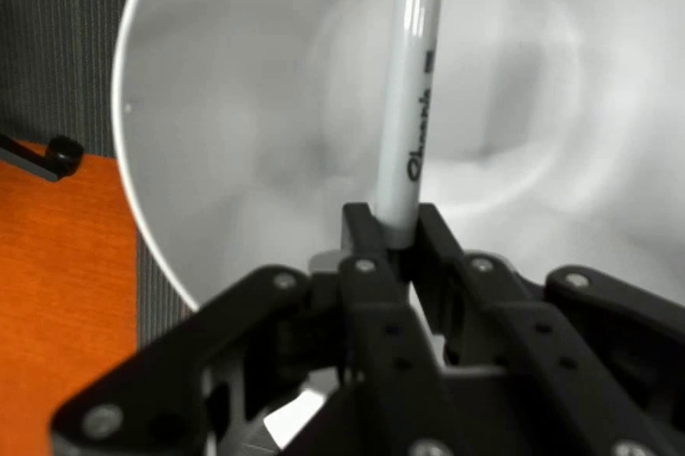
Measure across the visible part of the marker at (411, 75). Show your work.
True size ≈ 1.1 cm
Edges: (387, 73), (432, 78)
Size in the image = √((432 - 387)² + (78 - 73)²) = 45 px
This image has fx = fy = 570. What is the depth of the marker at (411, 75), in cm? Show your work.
Depth = focal length · true size / size in the image = 570 · 1.1 / 45 = 13.9 cm
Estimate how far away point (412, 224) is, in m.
0.15
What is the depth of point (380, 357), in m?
0.09
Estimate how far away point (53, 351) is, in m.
1.34
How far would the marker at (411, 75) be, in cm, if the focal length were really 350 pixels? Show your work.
Depth = focal length · true size / size in the image = 350 · 1.1 / 45 = 8.6 cm
